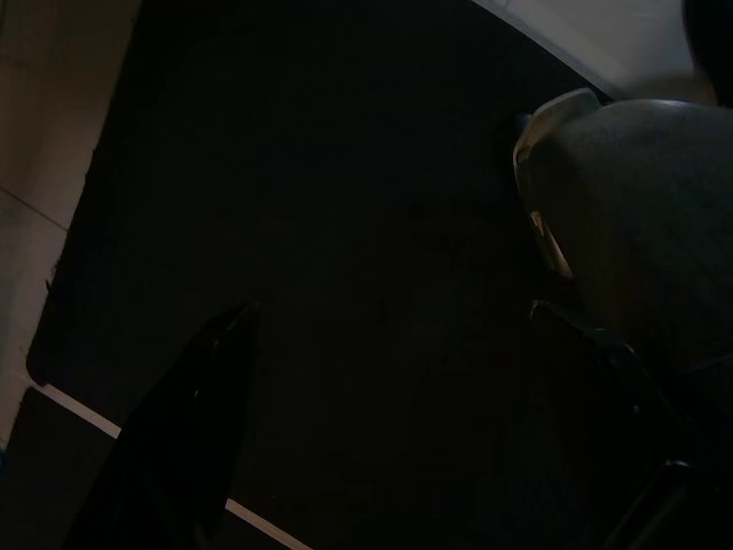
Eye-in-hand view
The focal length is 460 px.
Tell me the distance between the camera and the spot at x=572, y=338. 8.6 cm
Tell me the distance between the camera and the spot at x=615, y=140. 12.5 cm
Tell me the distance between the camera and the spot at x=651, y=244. 9.6 cm
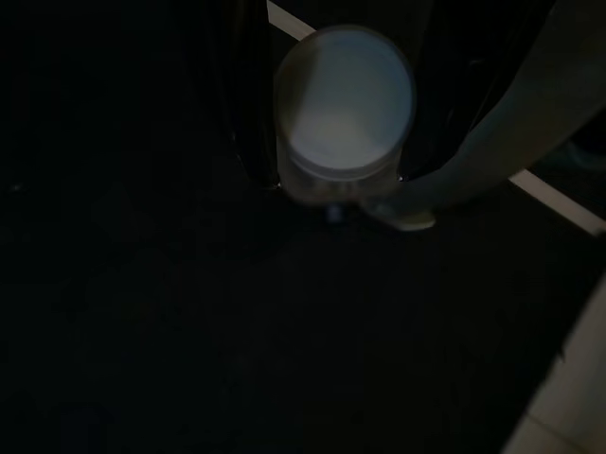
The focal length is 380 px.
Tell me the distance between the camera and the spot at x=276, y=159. 10.4 cm
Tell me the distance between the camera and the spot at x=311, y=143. 9.5 cm
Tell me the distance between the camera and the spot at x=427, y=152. 9.3 cm
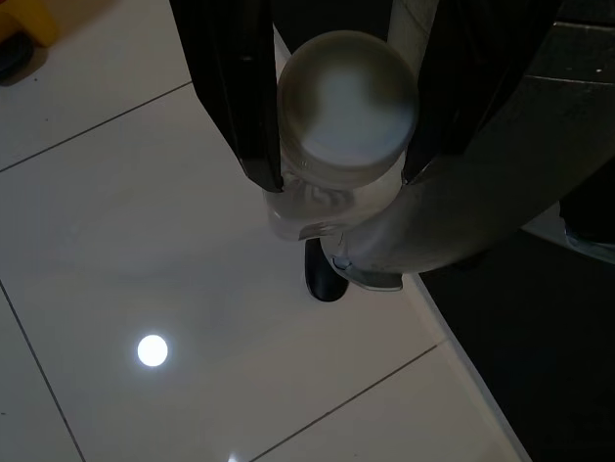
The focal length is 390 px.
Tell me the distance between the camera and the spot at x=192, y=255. 58.4 cm
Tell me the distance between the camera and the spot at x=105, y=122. 61.5 cm
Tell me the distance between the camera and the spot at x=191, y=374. 55.9 cm
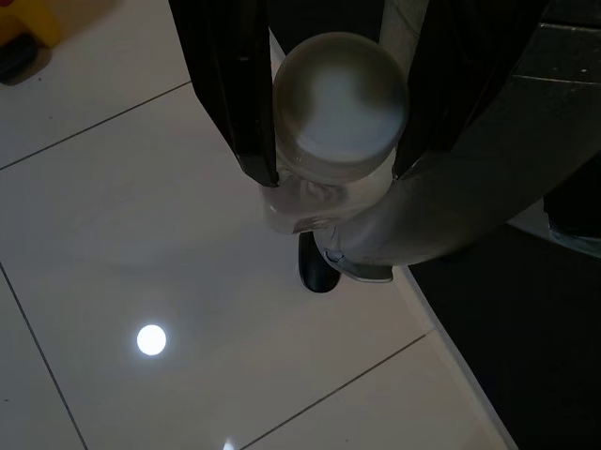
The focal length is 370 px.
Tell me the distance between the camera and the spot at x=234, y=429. 55.4 cm
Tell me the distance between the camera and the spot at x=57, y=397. 54.8 cm
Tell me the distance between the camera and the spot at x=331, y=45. 9.1 cm
